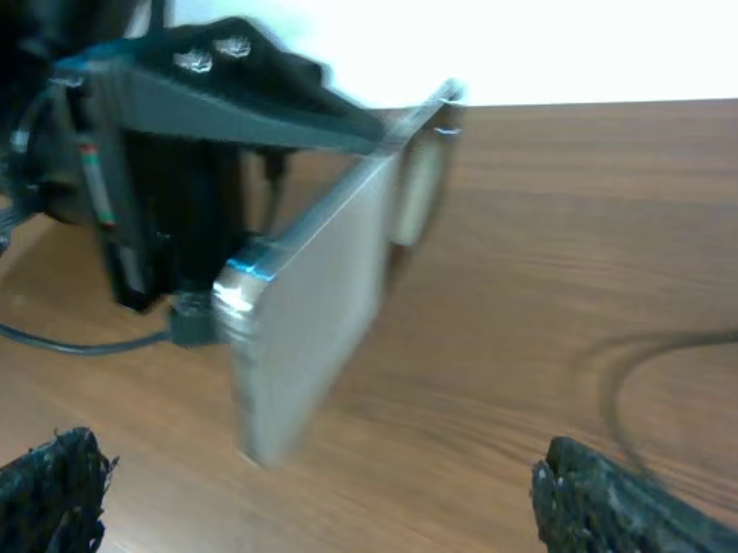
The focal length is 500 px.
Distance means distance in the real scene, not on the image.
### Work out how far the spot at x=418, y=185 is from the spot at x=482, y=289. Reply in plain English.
~27.0 centimetres

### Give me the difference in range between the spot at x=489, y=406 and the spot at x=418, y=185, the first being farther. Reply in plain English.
The spot at x=489, y=406 is farther by 18.6 centimetres.

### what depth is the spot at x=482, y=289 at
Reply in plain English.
45.0 centimetres from the camera.

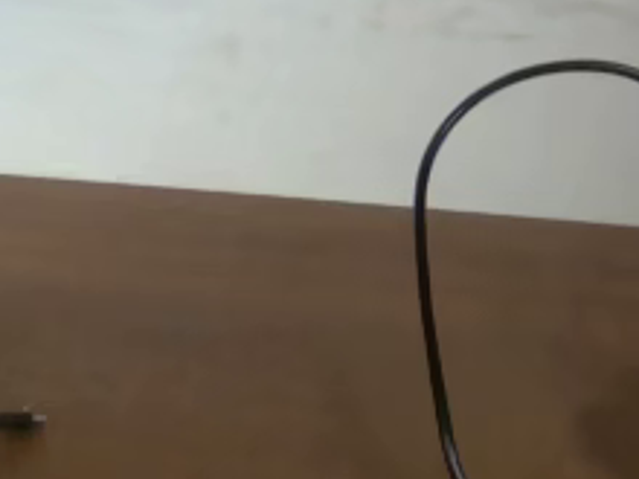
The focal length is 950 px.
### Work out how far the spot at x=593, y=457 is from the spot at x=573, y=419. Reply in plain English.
~2.6 centimetres

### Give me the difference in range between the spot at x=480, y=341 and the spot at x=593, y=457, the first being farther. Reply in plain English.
The spot at x=480, y=341 is farther by 7.9 centimetres.

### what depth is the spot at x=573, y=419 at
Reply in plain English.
43.9 centimetres from the camera.

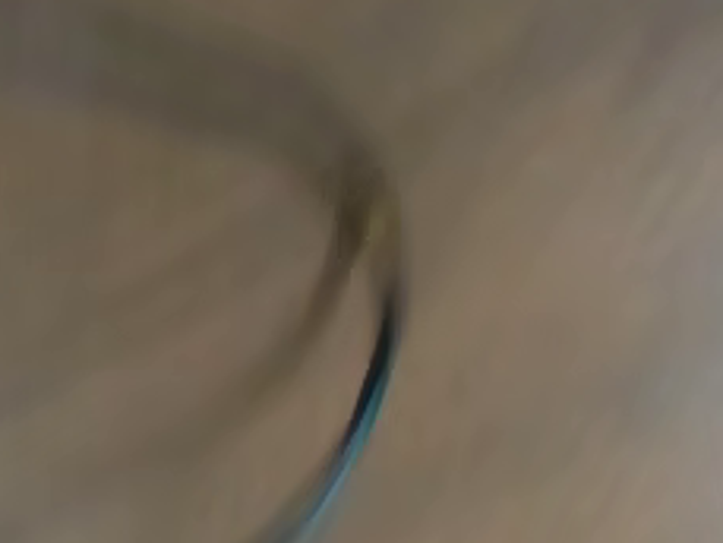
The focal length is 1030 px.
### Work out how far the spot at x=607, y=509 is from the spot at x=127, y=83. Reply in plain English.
~13.2 centimetres

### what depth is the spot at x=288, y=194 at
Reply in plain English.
20.8 centimetres from the camera.

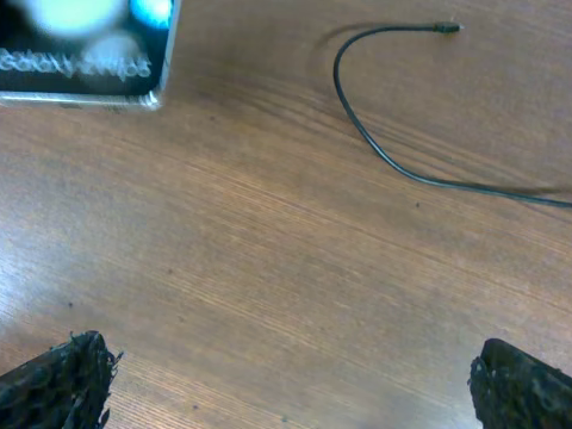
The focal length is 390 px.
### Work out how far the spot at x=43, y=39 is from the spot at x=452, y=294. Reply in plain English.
~31.3 centimetres

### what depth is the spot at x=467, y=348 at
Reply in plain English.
30.5 centimetres from the camera.

